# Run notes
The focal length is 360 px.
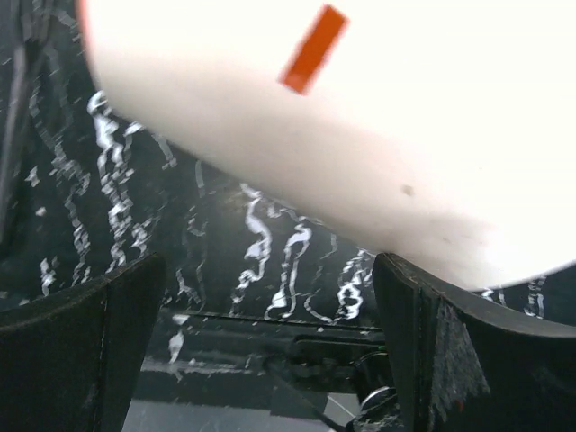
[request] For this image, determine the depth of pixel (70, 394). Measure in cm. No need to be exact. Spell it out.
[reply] Eight centimetres
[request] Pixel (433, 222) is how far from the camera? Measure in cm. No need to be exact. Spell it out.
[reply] Twelve centimetres
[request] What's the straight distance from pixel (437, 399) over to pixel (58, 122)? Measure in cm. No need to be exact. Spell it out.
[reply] Thirty-six centimetres
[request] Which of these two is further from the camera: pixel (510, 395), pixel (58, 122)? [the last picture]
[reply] Pixel (58, 122)
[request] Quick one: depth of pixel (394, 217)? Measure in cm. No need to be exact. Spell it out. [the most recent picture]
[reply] Thirteen centimetres
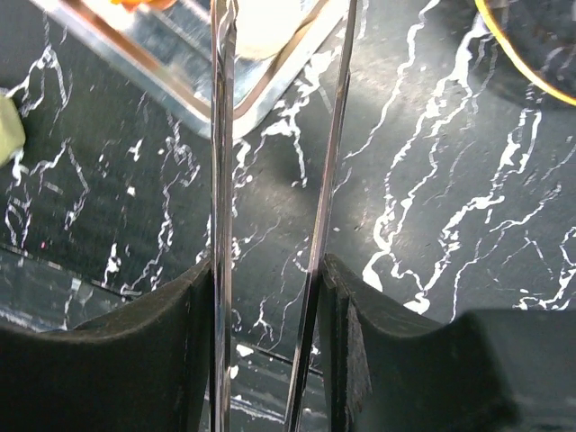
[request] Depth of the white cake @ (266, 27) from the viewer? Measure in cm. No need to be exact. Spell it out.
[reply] Twenty-four centimetres
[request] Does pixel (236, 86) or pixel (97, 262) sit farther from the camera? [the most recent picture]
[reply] Pixel (97, 262)
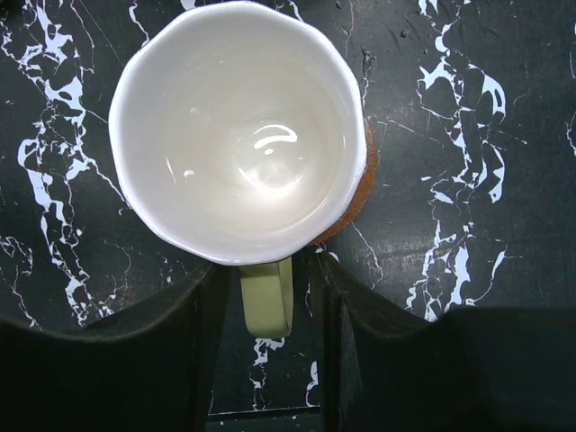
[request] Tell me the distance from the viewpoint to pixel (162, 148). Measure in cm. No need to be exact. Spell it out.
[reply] Eleven centimetres
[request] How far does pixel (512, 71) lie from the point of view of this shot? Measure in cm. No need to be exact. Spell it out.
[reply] Twenty-one centimetres
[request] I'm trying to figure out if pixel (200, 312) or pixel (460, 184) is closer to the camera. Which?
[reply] Pixel (200, 312)
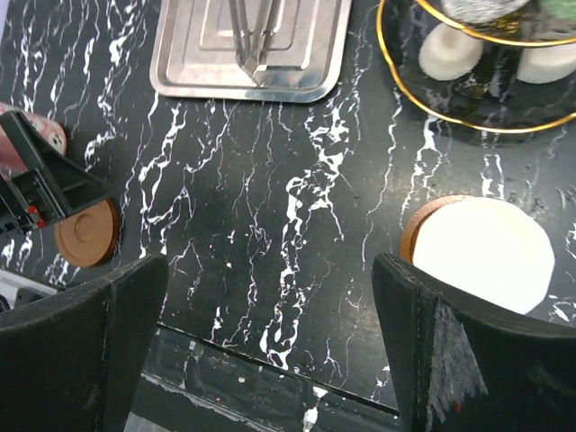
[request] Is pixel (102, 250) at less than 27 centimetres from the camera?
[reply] No
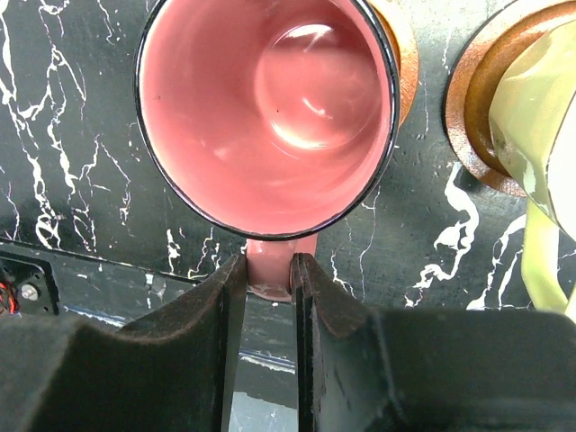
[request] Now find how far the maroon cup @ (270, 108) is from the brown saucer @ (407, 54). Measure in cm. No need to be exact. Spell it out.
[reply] Eight centimetres
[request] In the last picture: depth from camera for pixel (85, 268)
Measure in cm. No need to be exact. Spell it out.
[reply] Thirty-four centimetres
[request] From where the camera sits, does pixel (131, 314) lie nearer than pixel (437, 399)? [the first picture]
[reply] No
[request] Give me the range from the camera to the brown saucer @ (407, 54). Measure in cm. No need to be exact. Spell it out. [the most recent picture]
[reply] Twenty centimetres
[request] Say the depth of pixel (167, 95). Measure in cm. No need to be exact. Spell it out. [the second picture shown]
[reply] Twenty-five centimetres
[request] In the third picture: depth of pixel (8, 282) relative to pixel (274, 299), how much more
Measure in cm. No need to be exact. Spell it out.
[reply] Thirteen centimetres
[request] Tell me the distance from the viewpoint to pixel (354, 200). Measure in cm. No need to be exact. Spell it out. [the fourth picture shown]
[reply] Thirty-eight centimetres
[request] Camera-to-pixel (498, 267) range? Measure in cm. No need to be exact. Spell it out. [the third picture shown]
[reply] Twenty-three centimetres
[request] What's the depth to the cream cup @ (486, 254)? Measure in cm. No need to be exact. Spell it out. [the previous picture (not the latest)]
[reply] Twenty-three centimetres
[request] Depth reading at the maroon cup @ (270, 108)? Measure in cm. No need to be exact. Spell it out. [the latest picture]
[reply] Eighteen centimetres
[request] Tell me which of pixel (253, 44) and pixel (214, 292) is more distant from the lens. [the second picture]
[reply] Pixel (253, 44)
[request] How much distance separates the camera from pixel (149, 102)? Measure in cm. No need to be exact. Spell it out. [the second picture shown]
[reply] Twenty-six centimetres
